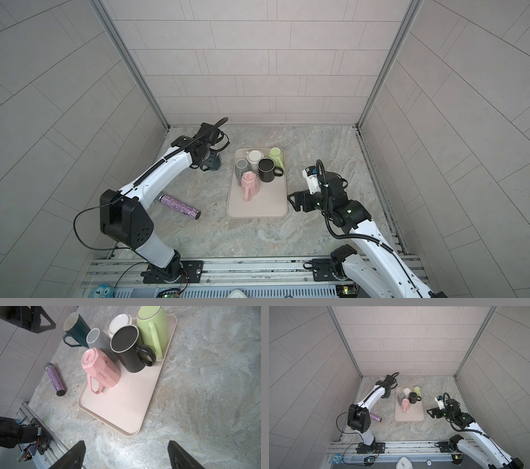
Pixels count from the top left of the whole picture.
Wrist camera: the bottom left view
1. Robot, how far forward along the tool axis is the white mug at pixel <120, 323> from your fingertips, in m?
0.277 metres
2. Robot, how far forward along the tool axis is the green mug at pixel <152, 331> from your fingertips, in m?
0.191 metres
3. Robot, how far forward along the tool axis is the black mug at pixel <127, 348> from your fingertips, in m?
0.180 metres
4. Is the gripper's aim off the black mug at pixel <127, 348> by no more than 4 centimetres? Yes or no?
No
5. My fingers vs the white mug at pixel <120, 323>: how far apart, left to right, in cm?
Left 1.3 centimetres
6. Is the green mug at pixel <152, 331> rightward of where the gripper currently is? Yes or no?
Yes
